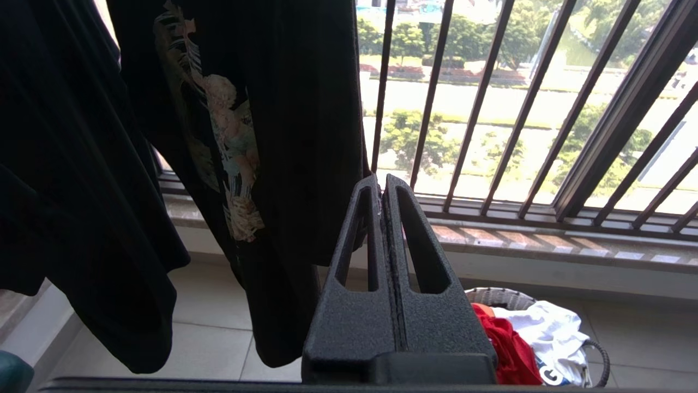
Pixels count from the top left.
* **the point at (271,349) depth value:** 624 millimeters
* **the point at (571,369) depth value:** 806 millimeters
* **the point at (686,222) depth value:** 1120 millimeters
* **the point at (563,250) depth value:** 1155 millimeters
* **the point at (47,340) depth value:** 1107 millimeters
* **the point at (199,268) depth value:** 1384 millimeters
